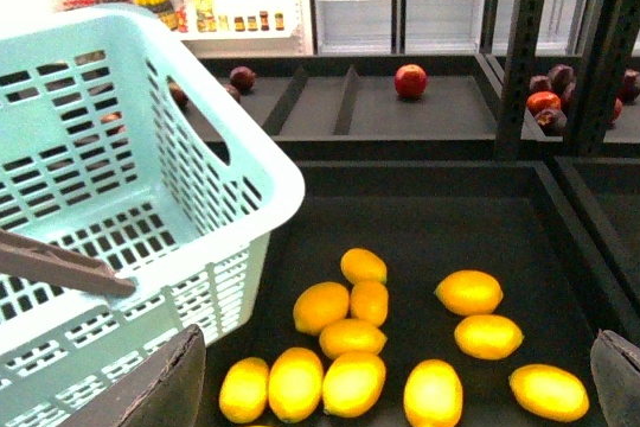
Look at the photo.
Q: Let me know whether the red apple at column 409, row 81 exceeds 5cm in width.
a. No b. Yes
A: b. Yes
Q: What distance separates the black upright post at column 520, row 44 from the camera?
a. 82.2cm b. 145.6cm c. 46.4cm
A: a. 82.2cm
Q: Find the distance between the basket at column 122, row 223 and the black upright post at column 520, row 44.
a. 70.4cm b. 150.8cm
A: a. 70.4cm
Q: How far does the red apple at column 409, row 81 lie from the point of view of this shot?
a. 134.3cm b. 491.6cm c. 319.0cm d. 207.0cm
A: a. 134.3cm
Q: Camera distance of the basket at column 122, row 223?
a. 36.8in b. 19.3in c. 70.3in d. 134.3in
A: b. 19.3in
